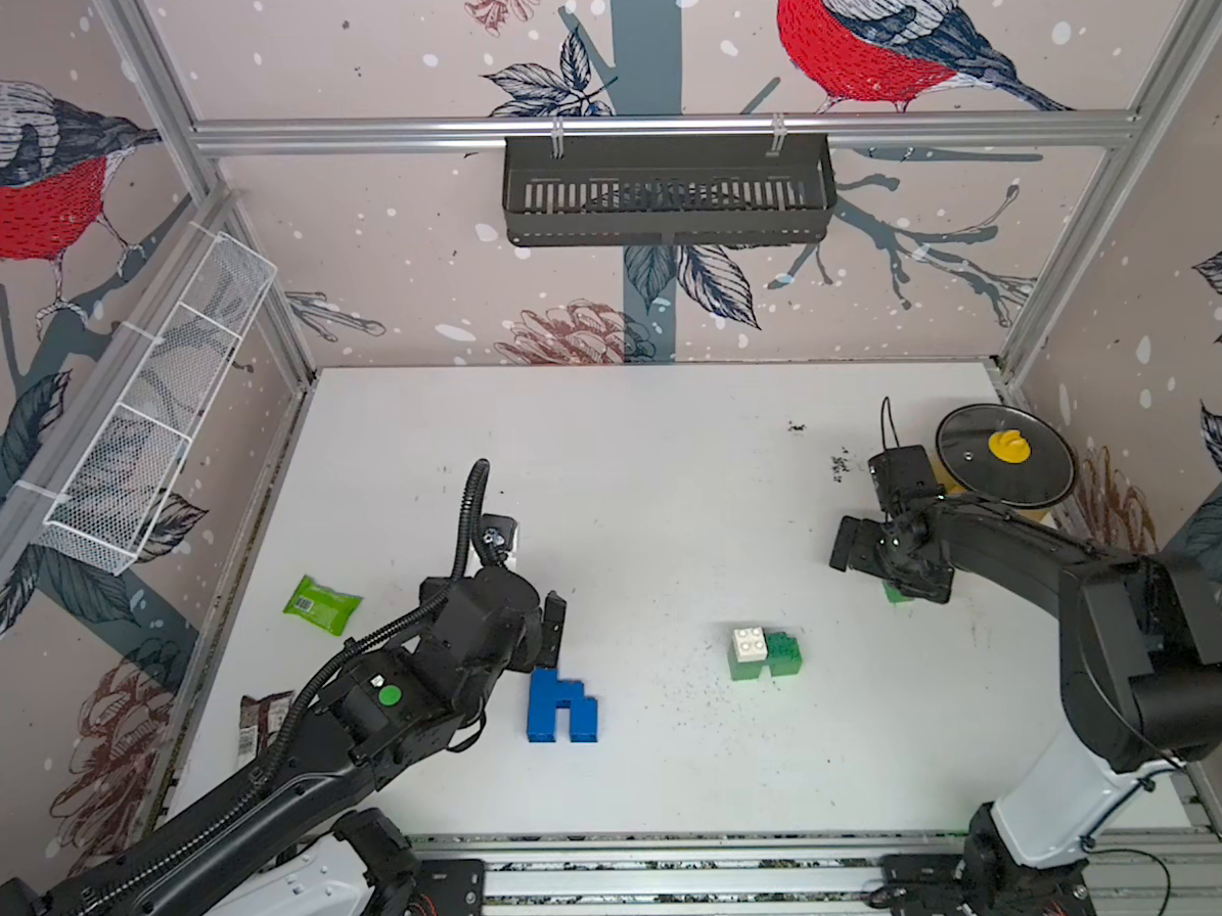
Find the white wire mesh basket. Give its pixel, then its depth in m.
(101, 518), 0.729 m
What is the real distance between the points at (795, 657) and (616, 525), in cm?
30.0
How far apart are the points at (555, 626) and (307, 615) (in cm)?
41.3
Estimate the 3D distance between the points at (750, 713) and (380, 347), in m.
0.810
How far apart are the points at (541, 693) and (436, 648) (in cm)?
32.3
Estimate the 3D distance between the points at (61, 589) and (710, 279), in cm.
91.0
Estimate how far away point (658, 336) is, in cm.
123.4
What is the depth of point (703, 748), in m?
0.850
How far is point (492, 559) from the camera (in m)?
0.656
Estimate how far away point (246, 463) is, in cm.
115.2
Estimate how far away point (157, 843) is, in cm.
44.7
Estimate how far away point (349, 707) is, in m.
0.533
